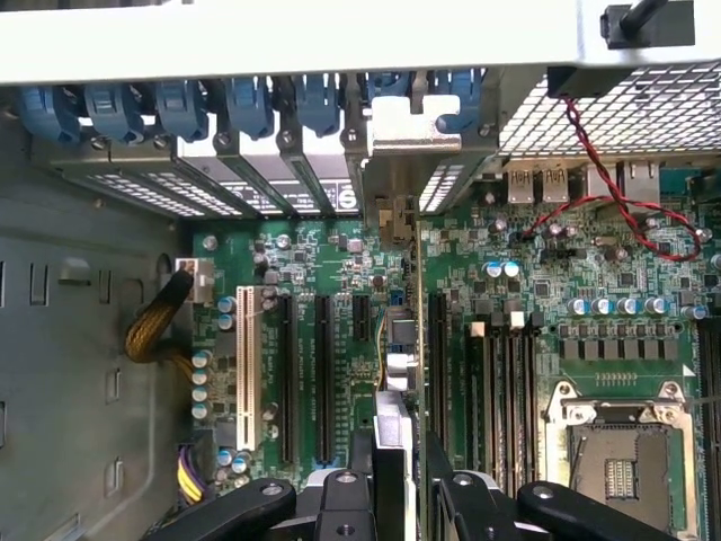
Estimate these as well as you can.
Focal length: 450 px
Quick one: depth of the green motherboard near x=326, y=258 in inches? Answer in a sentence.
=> The scene depth at the green motherboard near x=326, y=258 is 9.8 in.
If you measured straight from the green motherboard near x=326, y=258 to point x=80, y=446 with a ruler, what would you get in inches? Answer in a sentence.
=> Point x=80, y=446 lies at a distance from the green motherboard near x=326, y=258 of about 5.6 in.
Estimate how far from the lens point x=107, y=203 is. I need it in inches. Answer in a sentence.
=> From the look of it, point x=107, y=203 is 7.3 in from the camera.
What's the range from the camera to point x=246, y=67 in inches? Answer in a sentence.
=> Relative to the camera, point x=246, y=67 sits at a depth of 3.8 in.
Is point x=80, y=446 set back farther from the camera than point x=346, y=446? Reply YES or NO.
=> NO
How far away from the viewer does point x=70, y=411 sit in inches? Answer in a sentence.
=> The camera is separated from point x=70, y=411 by 6.4 in.
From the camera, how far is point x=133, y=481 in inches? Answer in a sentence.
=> Relative to the camera, point x=133, y=481 sits at a depth of 7.9 in.
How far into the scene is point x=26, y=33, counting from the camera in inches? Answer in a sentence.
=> From the viewpoint of this photo, point x=26, y=33 is 3.9 in away.
